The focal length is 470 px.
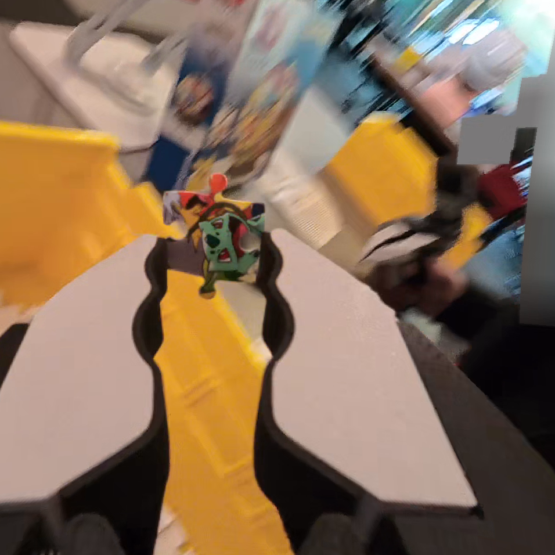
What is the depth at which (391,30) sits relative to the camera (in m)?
4.617

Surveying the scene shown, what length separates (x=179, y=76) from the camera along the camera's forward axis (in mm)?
391

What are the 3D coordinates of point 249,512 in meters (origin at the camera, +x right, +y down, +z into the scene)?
(-0.017, 0.118, 0.236)

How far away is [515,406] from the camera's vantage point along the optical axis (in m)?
0.370

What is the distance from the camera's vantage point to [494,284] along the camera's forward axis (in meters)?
2.382

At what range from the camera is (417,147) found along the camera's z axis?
36.02 inches

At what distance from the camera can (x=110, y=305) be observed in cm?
9.3

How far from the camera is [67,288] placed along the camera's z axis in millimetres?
96

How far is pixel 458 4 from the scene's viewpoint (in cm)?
453.4

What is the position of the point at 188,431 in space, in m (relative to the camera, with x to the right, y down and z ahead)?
(-0.051, 0.082, 0.248)

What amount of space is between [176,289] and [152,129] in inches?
12.25

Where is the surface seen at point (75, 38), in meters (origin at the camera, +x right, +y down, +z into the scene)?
(-0.202, -0.236, 0.434)

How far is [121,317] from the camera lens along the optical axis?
0.090 m
